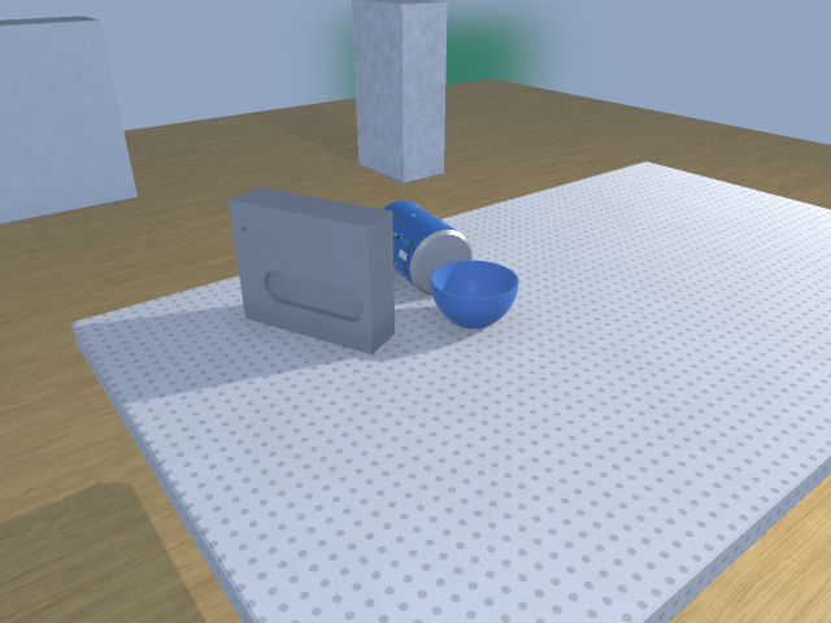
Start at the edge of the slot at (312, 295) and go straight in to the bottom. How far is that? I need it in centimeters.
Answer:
0.8 cm.
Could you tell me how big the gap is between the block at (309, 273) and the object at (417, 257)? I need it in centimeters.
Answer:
6.4 cm.
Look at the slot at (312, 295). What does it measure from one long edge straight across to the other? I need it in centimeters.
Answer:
3.4 cm.
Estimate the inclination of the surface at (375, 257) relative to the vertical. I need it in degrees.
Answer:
0°.
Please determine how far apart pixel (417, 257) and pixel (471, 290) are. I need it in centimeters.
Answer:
6.7 cm.
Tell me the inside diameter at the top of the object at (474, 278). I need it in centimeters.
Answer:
8.2 cm.
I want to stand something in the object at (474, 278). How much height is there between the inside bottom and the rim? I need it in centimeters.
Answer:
4.1 cm.
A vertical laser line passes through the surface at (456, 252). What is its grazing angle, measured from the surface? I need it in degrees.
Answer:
0°.
